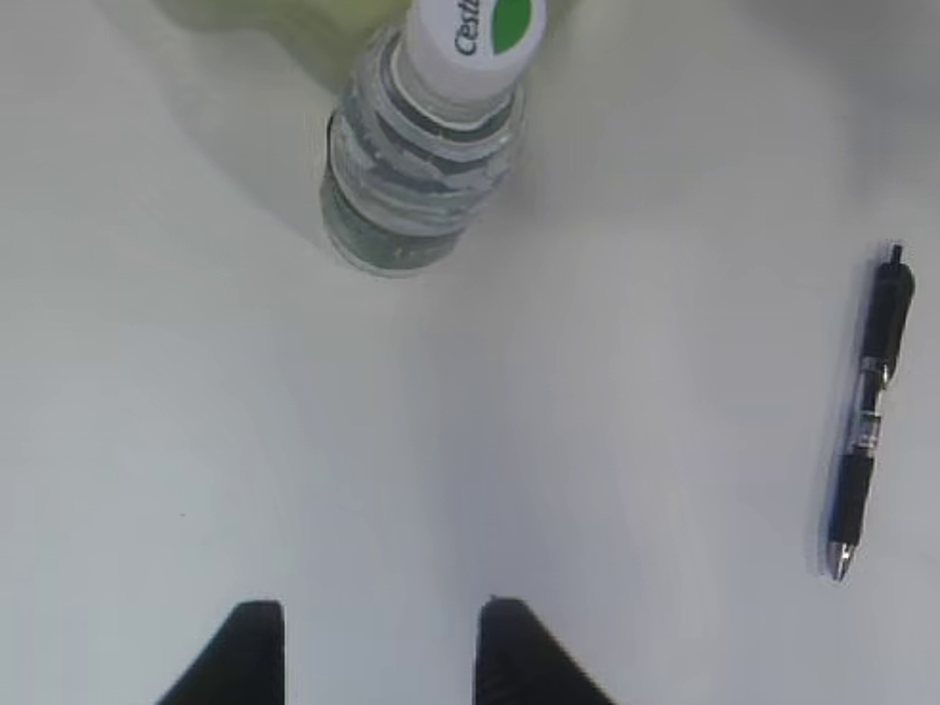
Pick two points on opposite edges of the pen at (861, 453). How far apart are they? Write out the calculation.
True span ~ 14.9 cm
Endpoints: (837, 580), (901, 246)
Span in pixels = sqrt((901 - 837)**2 + (580 - 246)**2) = 340 px
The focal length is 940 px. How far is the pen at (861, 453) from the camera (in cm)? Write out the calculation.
Distance = focal length * true span / span in pixels = 940 * 14.9 / 340 = 41.2 cm
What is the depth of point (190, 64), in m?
0.394
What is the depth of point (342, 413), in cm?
39.3
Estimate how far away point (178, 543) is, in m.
0.385
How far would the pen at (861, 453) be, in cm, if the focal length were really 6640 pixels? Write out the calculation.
Distance = focal length * true span / span in pixels = 6640 * 14.9 / 340 = 291.0 cm
